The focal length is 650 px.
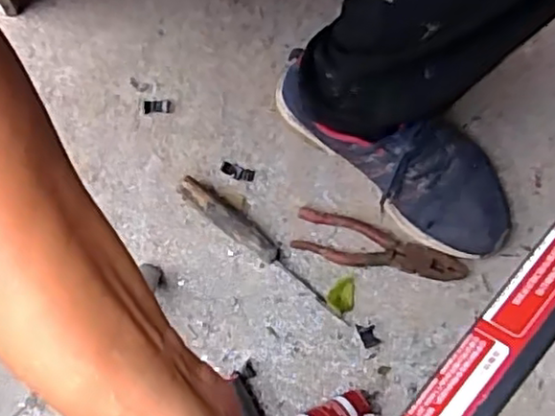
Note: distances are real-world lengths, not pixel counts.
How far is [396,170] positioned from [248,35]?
0.256m

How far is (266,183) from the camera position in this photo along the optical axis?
0.700 m

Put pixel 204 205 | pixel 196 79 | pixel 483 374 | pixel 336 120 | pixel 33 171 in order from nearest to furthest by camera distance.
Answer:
pixel 33 171 → pixel 483 374 → pixel 336 120 → pixel 204 205 → pixel 196 79

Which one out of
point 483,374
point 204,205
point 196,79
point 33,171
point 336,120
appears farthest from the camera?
point 196,79

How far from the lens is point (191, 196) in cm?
67.1

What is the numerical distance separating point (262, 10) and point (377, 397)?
448mm

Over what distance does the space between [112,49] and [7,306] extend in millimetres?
580

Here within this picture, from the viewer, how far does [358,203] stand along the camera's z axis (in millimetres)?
694

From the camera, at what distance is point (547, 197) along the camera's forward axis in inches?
26.91

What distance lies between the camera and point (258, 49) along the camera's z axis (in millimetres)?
744

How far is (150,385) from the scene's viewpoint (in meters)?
0.238

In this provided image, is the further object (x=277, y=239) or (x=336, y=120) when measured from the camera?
(x=277, y=239)

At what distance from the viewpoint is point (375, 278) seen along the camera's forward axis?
26.27 inches

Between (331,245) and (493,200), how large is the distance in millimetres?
168

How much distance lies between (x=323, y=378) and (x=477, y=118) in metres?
0.330

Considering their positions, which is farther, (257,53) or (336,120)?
(257,53)

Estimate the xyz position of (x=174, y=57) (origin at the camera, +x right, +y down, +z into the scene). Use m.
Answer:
(-0.119, -0.173, 0.747)

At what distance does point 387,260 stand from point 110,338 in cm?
45.5

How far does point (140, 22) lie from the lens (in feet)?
2.505

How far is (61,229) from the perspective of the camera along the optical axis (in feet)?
0.818

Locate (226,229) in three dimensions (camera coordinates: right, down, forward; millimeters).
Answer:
(-52, 22, 662)

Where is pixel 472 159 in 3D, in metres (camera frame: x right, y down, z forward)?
(0.195, -0.049, 0.656)

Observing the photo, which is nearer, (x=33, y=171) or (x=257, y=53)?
(x=33, y=171)
